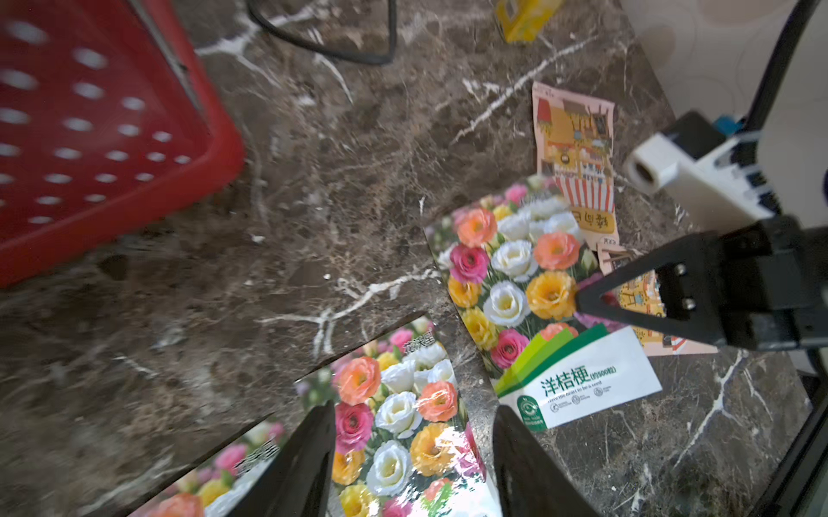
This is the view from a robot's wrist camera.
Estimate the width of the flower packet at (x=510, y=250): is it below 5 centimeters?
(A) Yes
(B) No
(B)
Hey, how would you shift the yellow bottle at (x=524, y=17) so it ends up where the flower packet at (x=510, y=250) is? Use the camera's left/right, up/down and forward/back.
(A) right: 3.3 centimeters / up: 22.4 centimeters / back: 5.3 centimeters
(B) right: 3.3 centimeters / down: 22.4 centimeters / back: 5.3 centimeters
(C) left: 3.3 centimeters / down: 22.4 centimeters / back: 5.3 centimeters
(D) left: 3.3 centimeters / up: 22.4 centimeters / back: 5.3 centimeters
(C)
